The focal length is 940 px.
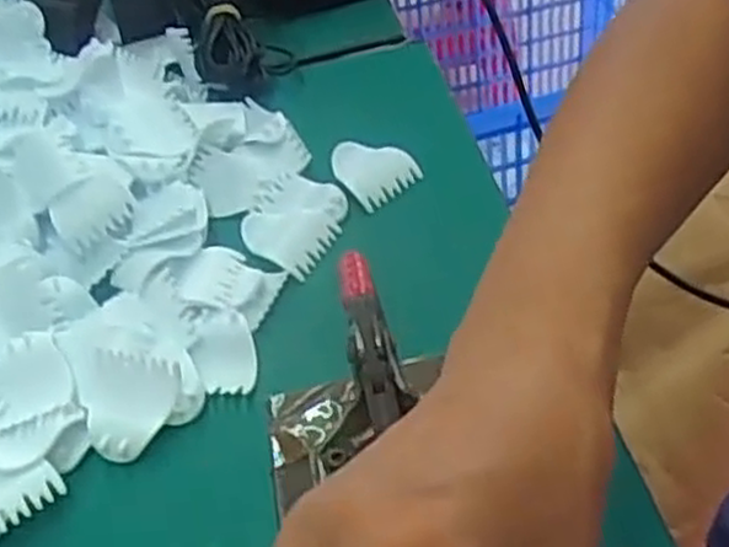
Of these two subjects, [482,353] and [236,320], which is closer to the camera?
[482,353]

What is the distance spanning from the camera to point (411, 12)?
1464mm

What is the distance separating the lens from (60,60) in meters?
0.538

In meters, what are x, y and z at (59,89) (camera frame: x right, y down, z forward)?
(-0.168, -0.102, 0.522)

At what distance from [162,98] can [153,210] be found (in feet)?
0.276

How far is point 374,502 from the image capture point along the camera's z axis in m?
0.220

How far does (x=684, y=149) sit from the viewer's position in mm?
320

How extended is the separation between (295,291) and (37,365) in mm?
121

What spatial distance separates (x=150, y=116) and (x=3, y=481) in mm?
221

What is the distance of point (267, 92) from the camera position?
1.863 ft

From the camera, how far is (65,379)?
41.0 cm

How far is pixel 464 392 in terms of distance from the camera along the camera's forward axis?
252 millimetres

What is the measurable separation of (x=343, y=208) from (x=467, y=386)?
246mm

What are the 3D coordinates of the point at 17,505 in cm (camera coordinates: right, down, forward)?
(-13.5, 9.1, 37.6)

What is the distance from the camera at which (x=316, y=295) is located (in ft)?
1.503

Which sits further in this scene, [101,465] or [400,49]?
[400,49]

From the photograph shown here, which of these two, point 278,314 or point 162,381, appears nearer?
point 162,381

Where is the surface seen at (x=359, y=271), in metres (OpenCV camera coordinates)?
(-0.002, -0.001, 0.426)

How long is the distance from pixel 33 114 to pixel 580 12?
1.204 m

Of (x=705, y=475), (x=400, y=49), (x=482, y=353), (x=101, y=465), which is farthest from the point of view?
(x=705, y=475)

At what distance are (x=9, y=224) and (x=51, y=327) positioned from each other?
6.8cm

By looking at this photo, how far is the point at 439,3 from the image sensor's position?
1.477m

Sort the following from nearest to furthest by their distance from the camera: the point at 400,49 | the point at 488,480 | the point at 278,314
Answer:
1. the point at 488,480
2. the point at 278,314
3. the point at 400,49
